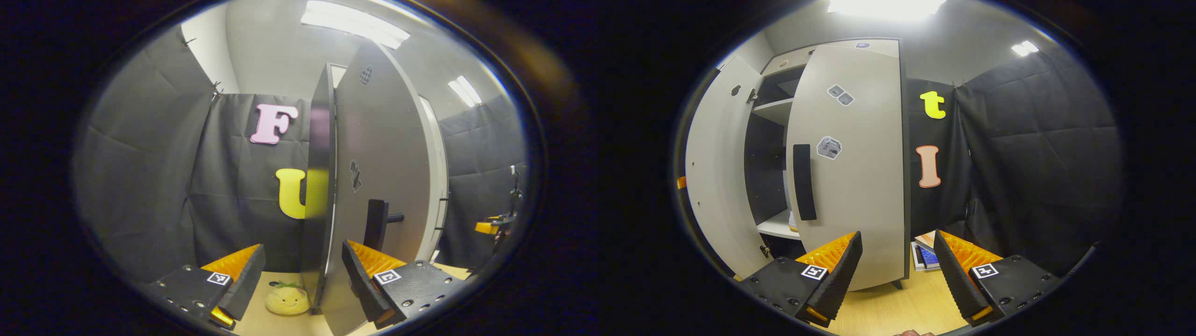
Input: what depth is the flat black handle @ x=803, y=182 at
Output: 22.6 centimeters
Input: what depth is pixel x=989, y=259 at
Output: 7.5 centimeters
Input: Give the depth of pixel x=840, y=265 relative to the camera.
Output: 7.9 centimeters
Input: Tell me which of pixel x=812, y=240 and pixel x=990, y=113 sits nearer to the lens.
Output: pixel x=812, y=240
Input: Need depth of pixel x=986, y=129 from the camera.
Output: 74.8 centimeters
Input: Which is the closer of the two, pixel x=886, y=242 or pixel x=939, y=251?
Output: pixel x=939, y=251
